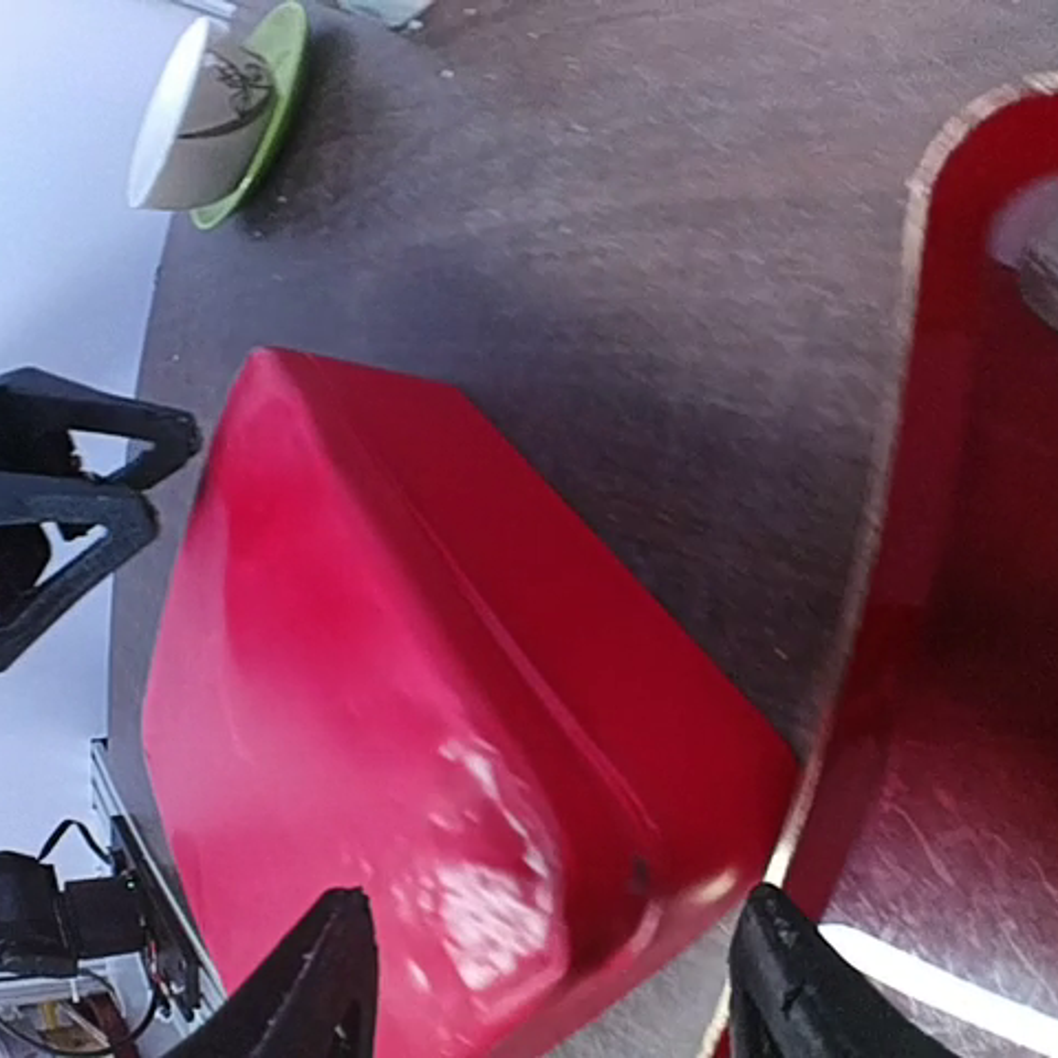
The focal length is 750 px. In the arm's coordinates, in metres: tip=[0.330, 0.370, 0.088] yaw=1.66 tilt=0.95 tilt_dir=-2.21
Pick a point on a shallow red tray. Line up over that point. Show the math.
Shallow red tray: pixel (1010, 574)
Spot straight below the gripper: (593, 909)
Error right in the image: about 0.045 m
Error up in the image: about 0.048 m
Image right, in the arm's axes = (cos(yaw), sin(yaw)) = (cos(1.66), sin(1.66)) = (-0.089, 0.996)
Image up, in the arm's axes = (-sin(yaw), cos(yaw)) = (-0.996, -0.089)
Move = error right * image right + error up * image up = 0.045 * (-0.089, 0.996) + 0.048 * (-0.996, -0.089) = (-0.052, 0.041) m
New position = tip + move = (0.330, 0.370) + (-0.052, 0.041) = (0.278, 0.411) m
Distance to move = sqrt((-0.052)^2 + 0.041^2) = 0.066 m
Lined up before moving (within 0.02 m)? 0.066 >= 0.02, so no
